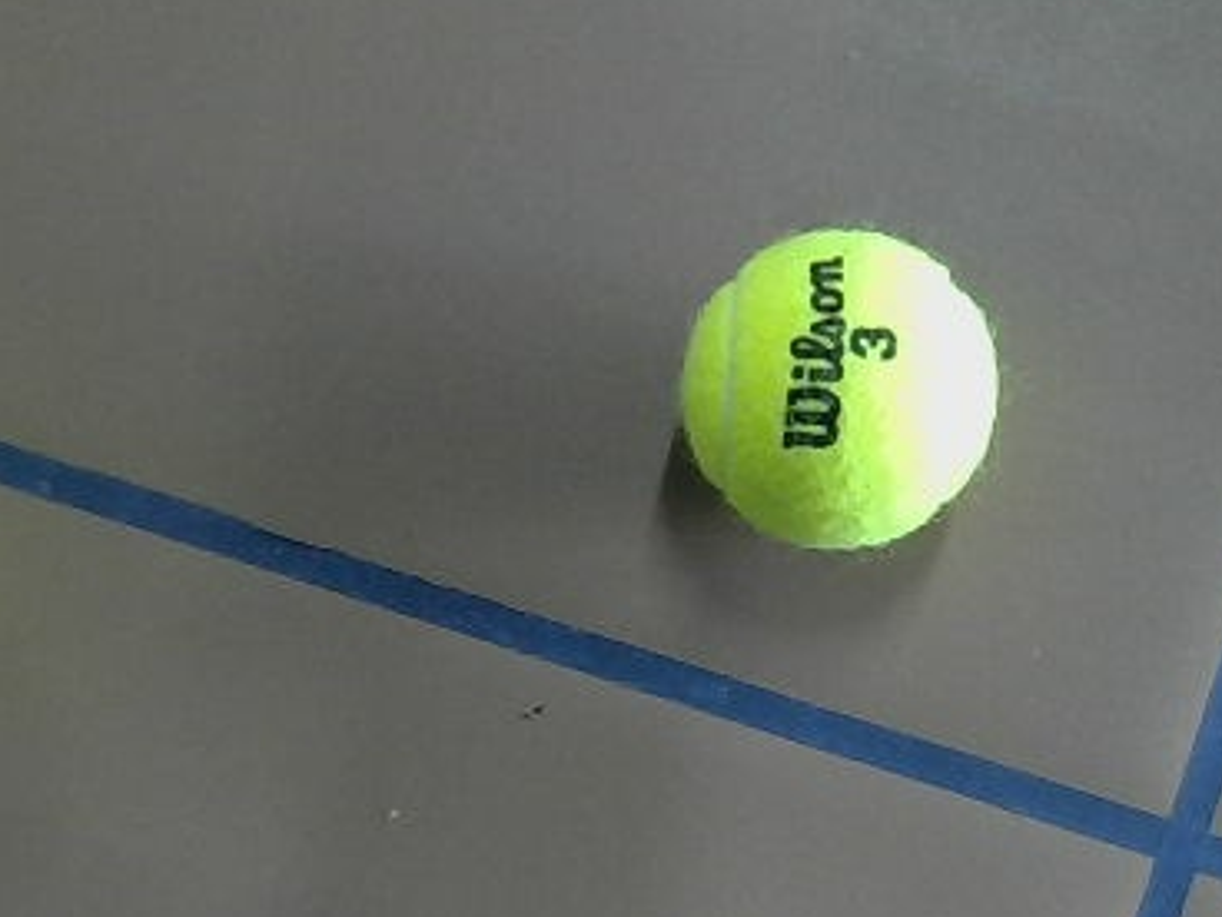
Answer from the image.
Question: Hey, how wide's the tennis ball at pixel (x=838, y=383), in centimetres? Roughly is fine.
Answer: About 7 cm.

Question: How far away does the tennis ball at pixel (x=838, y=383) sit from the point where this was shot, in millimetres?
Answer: About 307 mm.

